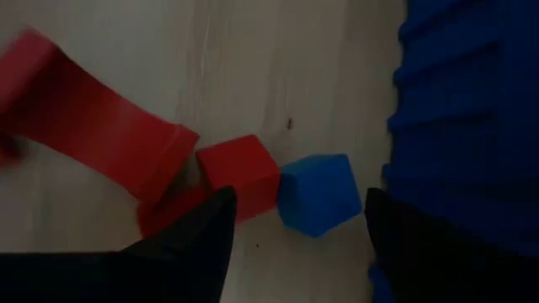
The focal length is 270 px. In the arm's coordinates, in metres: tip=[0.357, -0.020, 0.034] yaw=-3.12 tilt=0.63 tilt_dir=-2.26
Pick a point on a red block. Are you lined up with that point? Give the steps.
Red block: at (240, 172)
Going straight down, the gripper lands at: (273, 196)
Gap right in the picture ≈ -0.017 m
Gap up in the picture ≈ 0.011 m
Picture right, in the arm's axes = (cos(yaw), sin(yaw)) = (cos(-3.12), sin(-3.12)) = (-1.000, -0.022)
Picture up, in the arm's axes = (-sin(yaw), cos(yaw)) = (0.022, -1.000)
Move = gap right × picture right + gap up × picture up = -0.017 × (-1.000, -0.022) + 0.011 × (0.022, -1.000) = (0.017, -0.011) m
New position = tip + move = (0.357, -0.020) + (0.017, -0.011) = (0.374, -0.031) m
Length of the move = √(0.017² + (-0.011)²) = 0.02025 m
Lined up (within 0.02 m)? 0.02025 ≥ 0.02, so no
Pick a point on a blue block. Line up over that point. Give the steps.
Blue block: at (320, 194)
Going straight down, the gripper lands at: (273, 196)
Gap right in the picture ≈ 0.016 m
Gap up in the picture ≈ 0.002 m
Picture right, in the arm's axes = (cos(yaw), sin(yaw)) = (cos(-3.12), sin(-3.12)) = (-1.000, -0.022)
Picture up, in the arm's axes = (-sin(yaw), cos(yaw)) = (0.022, -1.000)
Move = gap right × picture right + gap up × picture up = 0.016 × (-1.000, -0.022) + 0.002 × (0.022, -1.000) = (-0.016, -0.002) m
New position = tip + move = (0.357, -0.020) + (-0.016, -0.002) = (0.341, -0.022) m
Length of the move = √((-0.016)² + (-0.002)²) = 0.016 m
Lined up to begin with (within 0.02 m)? 0.016 < 0.02, so yes
